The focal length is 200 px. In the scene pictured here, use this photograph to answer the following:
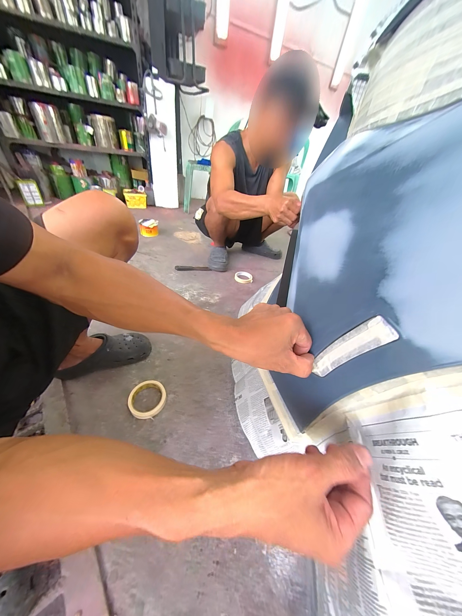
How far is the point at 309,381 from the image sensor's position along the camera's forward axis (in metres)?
0.306

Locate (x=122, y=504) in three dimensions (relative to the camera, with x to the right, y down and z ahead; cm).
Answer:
(-9.4, 17.0, 17.4)

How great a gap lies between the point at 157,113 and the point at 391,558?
2741 millimetres

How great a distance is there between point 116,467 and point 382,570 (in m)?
0.258

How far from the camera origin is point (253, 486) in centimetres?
17.0

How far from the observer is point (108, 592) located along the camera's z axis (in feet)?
1.054

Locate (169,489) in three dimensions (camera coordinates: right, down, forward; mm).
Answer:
(-55, 163, 180)

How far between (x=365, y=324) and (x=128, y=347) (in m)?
0.638

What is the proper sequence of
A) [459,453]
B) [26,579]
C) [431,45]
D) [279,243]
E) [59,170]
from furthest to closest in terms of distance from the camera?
[59,170] → [279,243] → [26,579] → [431,45] → [459,453]

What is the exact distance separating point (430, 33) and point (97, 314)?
431 millimetres

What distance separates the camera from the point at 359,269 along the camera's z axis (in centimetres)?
20.7

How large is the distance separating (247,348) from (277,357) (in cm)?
3.9

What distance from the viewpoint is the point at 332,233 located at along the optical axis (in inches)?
9.55

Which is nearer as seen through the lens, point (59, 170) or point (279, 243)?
point (279, 243)

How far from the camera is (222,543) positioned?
1.240 feet

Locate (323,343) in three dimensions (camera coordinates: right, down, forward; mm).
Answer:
(122, 47, 264)

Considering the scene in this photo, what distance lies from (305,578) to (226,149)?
1.269 meters

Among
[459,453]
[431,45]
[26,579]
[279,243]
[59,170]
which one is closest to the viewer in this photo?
[459,453]

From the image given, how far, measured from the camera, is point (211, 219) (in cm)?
101.5

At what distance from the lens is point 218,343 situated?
0.248m

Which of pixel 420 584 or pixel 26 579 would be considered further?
pixel 26 579

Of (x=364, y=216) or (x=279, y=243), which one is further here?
(x=279, y=243)

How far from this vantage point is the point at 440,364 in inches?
6.06
